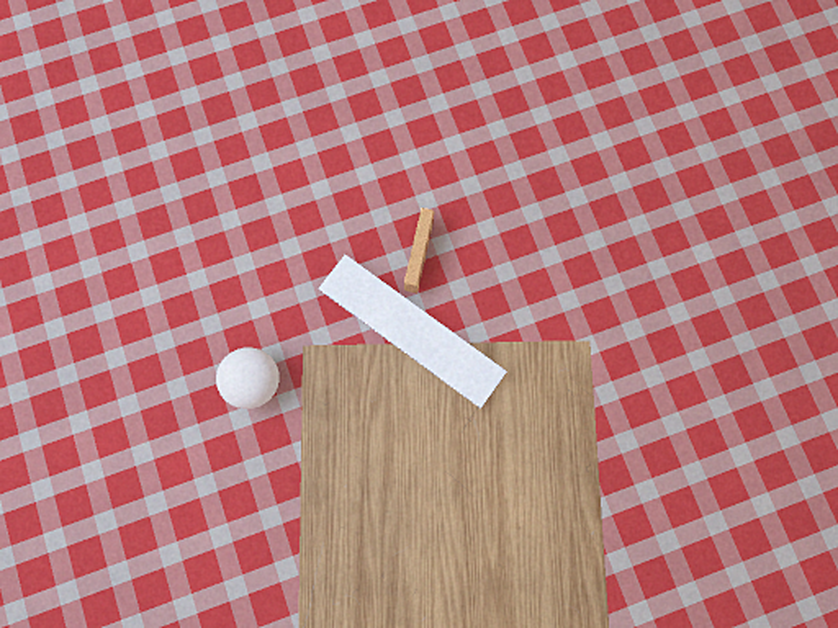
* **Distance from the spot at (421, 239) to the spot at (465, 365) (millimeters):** 96
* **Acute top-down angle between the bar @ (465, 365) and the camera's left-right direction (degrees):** 36
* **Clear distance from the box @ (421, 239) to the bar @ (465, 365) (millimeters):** 5
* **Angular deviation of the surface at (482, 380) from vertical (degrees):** 90
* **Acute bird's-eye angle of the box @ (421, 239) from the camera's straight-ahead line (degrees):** 13
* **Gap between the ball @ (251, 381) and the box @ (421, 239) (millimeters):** 107
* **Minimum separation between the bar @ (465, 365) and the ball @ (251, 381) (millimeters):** 61
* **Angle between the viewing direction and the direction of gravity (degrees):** 11
